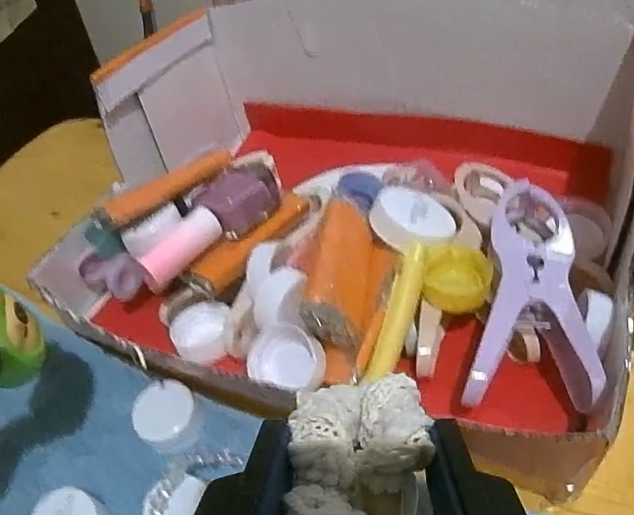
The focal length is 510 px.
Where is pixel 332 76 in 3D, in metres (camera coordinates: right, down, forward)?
(0.009, -0.119, 0.322)

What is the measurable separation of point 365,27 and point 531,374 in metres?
0.220

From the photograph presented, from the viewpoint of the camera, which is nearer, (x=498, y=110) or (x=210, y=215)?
(x=210, y=215)

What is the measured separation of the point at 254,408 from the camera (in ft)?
0.682

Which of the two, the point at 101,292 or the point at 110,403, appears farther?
the point at 101,292

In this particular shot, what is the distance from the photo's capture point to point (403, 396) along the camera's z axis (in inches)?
4.59

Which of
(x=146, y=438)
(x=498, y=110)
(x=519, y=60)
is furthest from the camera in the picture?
(x=498, y=110)

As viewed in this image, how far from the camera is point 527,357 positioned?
0.188 metres

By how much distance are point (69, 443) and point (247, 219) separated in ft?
0.458

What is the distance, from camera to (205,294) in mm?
243

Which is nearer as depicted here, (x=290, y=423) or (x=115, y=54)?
(x=290, y=423)

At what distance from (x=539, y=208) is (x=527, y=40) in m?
0.103

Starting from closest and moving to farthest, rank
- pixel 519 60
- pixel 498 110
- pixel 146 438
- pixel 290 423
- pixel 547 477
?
pixel 290 423 < pixel 547 477 < pixel 146 438 < pixel 519 60 < pixel 498 110

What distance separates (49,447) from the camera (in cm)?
21.7

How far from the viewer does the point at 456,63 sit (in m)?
0.277

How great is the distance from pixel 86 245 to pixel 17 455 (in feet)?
0.403

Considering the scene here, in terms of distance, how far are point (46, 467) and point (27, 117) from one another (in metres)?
1.580

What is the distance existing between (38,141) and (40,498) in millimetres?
470

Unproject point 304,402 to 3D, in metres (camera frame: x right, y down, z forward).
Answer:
(-0.003, 0.035, 0.121)

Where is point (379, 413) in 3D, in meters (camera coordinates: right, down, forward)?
(0.014, 0.035, 0.112)

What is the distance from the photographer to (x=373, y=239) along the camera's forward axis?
226 millimetres

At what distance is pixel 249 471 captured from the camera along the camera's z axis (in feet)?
0.306

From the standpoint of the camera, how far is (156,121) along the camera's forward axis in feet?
1.014
